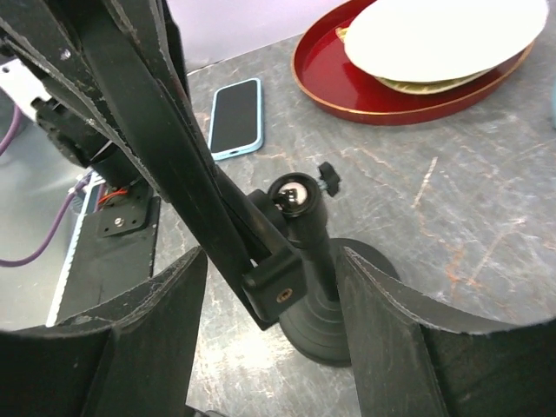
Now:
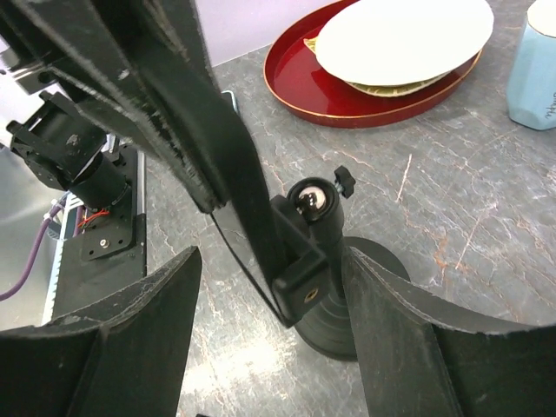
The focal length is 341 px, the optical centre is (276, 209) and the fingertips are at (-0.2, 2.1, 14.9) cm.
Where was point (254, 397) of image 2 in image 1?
[241, 391]
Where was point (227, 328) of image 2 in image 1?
[223, 319]
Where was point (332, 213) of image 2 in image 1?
[313, 211]
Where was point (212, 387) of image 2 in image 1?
[201, 375]
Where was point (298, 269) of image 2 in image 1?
[268, 267]
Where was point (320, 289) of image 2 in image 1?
[294, 290]
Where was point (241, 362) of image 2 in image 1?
[233, 354]
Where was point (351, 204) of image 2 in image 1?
[363, 205]
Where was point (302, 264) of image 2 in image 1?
[273, 262]
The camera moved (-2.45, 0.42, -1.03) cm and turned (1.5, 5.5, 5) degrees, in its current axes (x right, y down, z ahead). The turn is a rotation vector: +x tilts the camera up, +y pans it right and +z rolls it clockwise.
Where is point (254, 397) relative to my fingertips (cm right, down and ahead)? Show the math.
Match in image 1: (241, 391)
Lens distortion: small
Corrected for the turn = (241, 391) rotated by (-1.5, -5.5, -5) degrees = (224, 409)
Disparity in x = 224 - 254 = -30 px
Pixels from centre = 224 - 276 = -52 px
Depth = (focal length · move right - pixels from centre · move ahead) / disparity = (341 · (-2.45) - (-52) · (-1.03)) / (-30) = (-835.45 - 53.56) / (-30) = -889.01 / (-30) = 29.6 cm
Right of the camera ≈ -1.9 cm
Down from the camera ≈ 16.5 cm
From the fingertips = (right, down, depth) - fingertips = (-1.9, 16.5, 29.6) - (-0.2, 2.1, 14.9) = (-1.7, 14.4, 14.7) cm
Between the fingers? no
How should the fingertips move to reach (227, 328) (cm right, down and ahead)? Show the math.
Match in image 1: (223, 319)
Lens distortion: small
Corrected for the turn = (223, 319) rotated by (-1.5, -5.5, -5) degrees = (199, 337)
Disparity in x = 199 - 227 = -28 px
Pixels from centre = 199 - 276 = -77 px
Depth = (focal length · move right - pixels from centre · move ahead) / disparity = (341 · (-2.45) - (-77) · (-1.03)) / (-28) = (-835.45 - 79.31) / (-28) = -914.76 / (-28) = 32.7 cm
Right of the camera = (x - centre x) · depth / focal length = (227 - 276) · 32.7 / 341 = -4.7 cm
Down from the camera = (y - centre y) · depth / focal length = (328 - 209) · 32.7 / 341 = 11.4 cm
From the fingertips = (right, down, depth) - fingertips = (-4.7, 11.4, 32.7) - (-0.2, 2.1, 14.9) = (-4.5, 9.3, 17.8) cm
Between the fingers? no
